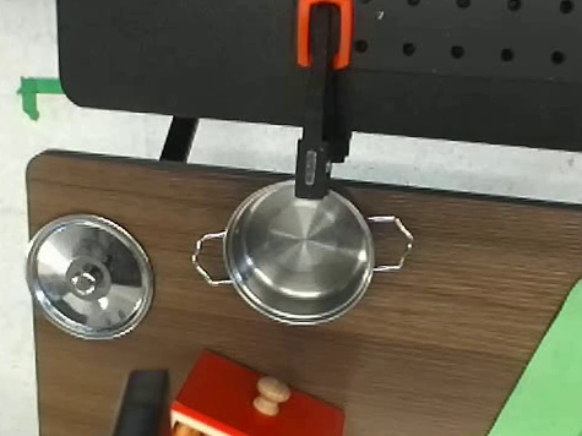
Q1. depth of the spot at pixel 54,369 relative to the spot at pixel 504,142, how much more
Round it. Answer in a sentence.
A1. The difference in camera distance, the spot at pixel 54,369 minus the spot at pixel 504,142, is 6 in.

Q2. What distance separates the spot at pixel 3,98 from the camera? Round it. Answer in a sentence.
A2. The spot at pixel 3,98 sits 58 in from the camera.

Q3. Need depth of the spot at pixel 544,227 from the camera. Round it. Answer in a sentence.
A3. The z-distance from the camera to the spot at pixel 544,227 is 23 in.

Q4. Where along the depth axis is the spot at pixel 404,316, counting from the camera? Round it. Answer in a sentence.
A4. By my estimate, the spot at pixel 404,316 is 25 in from the camera.

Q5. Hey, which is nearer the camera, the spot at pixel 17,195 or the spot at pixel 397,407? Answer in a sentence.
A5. Looking at the spot at pixel 17,195 and the spot at pixel 397,407, the camera sits closer to the spot at pixel 397,407.

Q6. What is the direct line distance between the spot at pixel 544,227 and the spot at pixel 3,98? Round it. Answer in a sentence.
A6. The straight-line distance between the spot at pixel 544,227 and the spot at pixel 3,98 is 44 in.

